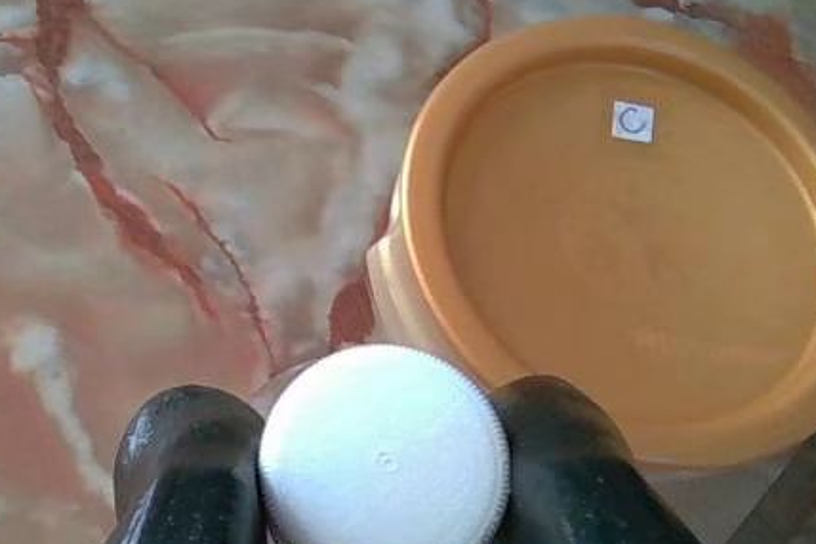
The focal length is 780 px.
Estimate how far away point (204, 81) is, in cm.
27.0
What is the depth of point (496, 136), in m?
0.212
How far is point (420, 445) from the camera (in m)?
0.087
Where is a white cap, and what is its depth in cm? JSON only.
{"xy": [384, 455], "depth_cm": 8.6}
